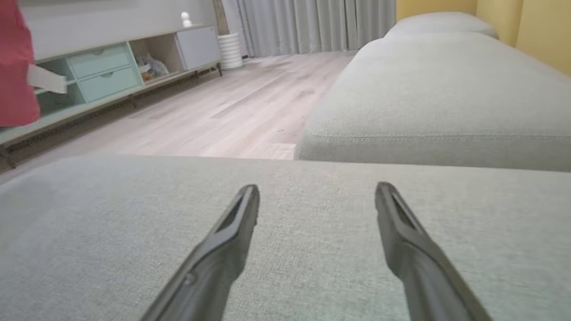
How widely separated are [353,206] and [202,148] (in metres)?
1.28

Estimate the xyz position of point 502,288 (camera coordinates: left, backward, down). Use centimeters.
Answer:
(-12.0, -14.5, 7.1)

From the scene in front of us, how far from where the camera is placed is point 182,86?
9.432 feet

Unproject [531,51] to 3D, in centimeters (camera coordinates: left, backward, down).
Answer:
(-87.2, -94.0, -39.2)

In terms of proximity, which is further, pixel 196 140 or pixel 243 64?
pixel 243 64

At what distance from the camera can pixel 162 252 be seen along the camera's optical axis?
22.6 cm

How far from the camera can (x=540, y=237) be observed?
0.563ft

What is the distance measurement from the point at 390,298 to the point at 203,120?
71.27 inches

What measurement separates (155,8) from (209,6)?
741 millimetres

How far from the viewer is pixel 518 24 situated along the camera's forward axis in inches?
44.29

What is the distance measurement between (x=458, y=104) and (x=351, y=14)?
3245mm

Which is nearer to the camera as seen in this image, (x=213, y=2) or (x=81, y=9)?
(x=81, y=9)

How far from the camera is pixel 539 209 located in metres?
0.20

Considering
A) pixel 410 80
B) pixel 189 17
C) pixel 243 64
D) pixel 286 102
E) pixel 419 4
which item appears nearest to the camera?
pixel 410 80

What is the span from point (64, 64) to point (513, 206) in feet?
7.55

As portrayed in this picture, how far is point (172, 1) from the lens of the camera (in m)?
2.89

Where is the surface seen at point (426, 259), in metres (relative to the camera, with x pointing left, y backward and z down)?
(-0.036, -0.069, 0.025)

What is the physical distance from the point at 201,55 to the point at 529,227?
2.94 metres

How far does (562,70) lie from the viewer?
695 mm

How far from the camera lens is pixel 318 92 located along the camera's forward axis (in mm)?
1983

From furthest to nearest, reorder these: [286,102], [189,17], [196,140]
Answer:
[189,17] → [286,102] → [196,140]

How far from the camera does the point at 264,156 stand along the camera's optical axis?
4.056 ft

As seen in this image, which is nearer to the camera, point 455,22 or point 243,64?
point 455,22
